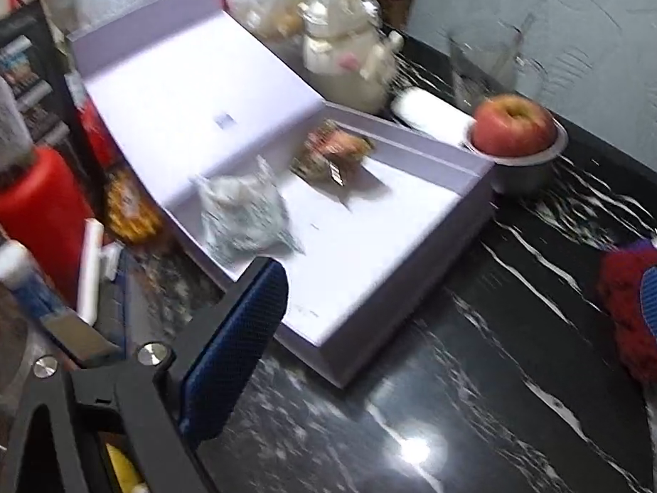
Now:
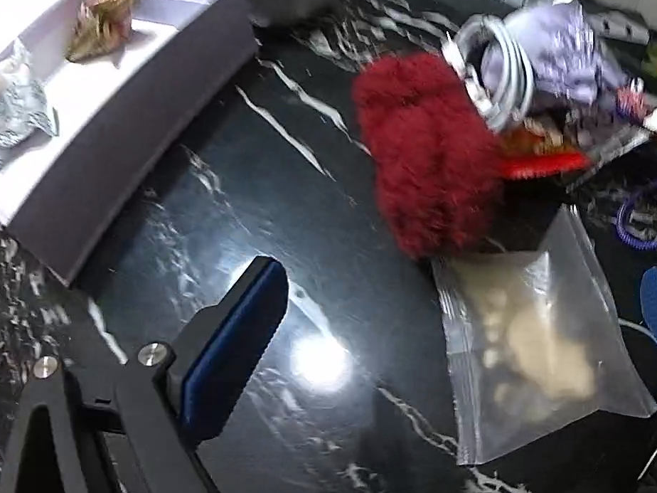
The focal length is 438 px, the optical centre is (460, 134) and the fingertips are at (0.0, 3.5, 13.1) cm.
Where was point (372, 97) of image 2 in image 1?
[625, 283]
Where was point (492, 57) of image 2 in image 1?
out of view
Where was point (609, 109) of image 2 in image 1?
out of view
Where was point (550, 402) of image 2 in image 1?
out of view
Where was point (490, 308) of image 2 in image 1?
out of view
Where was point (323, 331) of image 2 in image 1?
[574, 427]
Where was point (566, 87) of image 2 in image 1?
out of view
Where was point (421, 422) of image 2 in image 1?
[632, 480]
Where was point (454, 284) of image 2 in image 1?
out of view
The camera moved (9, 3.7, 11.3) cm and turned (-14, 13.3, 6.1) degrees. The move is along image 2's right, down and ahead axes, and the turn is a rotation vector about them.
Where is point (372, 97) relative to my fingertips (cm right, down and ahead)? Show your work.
Same point in image 1: (625, 283)
Lens distortion: too large to triangulate
Depth by eye ≈ 18.8 cm
Right of the camera = (x − centre x) × depth / focal length = (372 − 460) × 18.8 / 438 = -3.8 cm
Down from the camera = (y − centre y) × depth / focal length = (97 − 134) × 18.8 / 438 = -1.6 cm
Offset = (right, down, depth) − fingertips = (-3.8, -1.6, 18.8) − (0.0, 3.5, 13.1) = (-3.8, -5.1, 5.7) cm
Between the fingers? no
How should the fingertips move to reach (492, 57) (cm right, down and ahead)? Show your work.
Same point in image 1: out of view, so can't triangulate
Depth by eye ≈ 22.1 cm
Right of the camera = (x − centre x) × depth / focal length = (492 − 460) × 22.1 / 438 = 1.6 cm
Down from the camera = (y − centre y) × depth / focal length = (57 − 134) × 22.1 / 438 = -3.9 cm
Offset = (right, down, depth) − fingertips = (1.6, -3.9, 22.1) − (0.0, 3.5, 13.1) = (1.6, -7.4, 9.0) cm
Between the fingers? no
